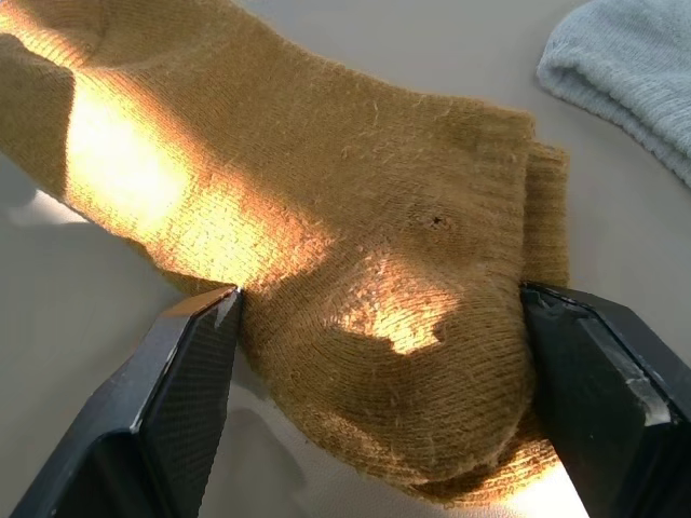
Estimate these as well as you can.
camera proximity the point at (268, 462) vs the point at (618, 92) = point at (268, 462)
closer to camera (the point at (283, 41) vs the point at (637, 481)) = point at (637, 481)
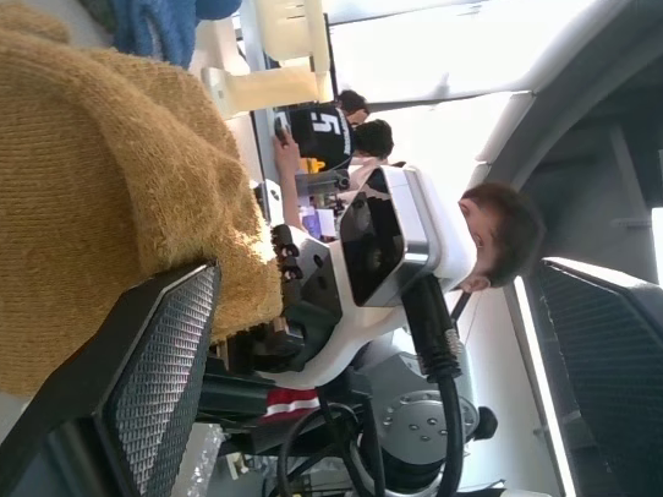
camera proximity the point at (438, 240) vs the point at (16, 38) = point at (16, 38)
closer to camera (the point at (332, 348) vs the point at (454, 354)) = point at (454, 354)
